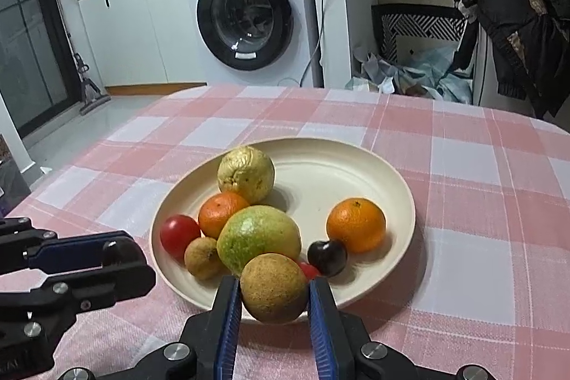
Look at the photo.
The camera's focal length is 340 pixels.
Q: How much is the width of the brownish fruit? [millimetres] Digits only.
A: 23
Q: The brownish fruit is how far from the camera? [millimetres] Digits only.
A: 109
